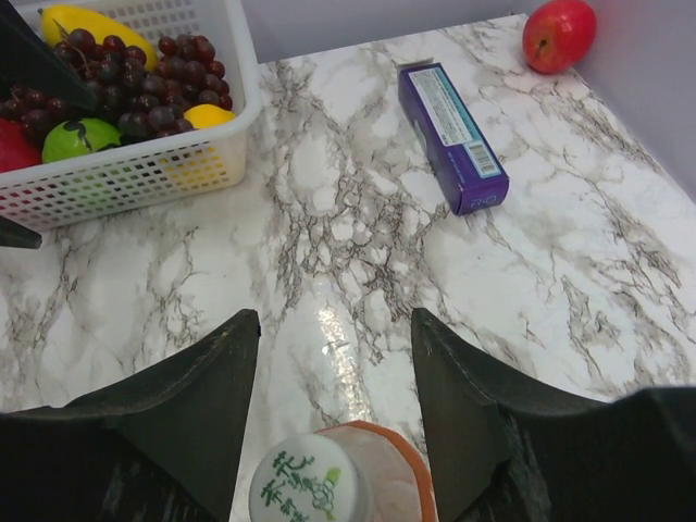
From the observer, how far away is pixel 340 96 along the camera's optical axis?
0.522 meters

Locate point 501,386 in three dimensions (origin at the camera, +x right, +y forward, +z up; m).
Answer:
(0.028, 0.080, -0.023)

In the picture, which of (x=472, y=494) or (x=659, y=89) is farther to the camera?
(x=659, y=89)

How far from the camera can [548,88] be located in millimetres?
519

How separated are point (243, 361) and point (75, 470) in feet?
0.236

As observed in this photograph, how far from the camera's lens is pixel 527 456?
0.052 meters

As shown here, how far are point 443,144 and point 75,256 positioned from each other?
37.7cm

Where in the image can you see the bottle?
[412,484]

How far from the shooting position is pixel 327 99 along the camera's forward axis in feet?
1.704

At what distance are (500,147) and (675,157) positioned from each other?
0.577ft

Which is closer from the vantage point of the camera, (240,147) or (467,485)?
(467,485)

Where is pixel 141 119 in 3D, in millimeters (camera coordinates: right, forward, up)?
(-179, 364, 124)

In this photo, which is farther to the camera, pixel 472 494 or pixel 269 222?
pixel 269 222

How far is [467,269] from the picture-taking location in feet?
1.286

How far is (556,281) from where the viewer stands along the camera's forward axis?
0.382 meters

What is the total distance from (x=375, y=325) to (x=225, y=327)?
25.0 centimetres

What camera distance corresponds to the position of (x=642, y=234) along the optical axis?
406 millimetres

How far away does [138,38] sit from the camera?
462mm
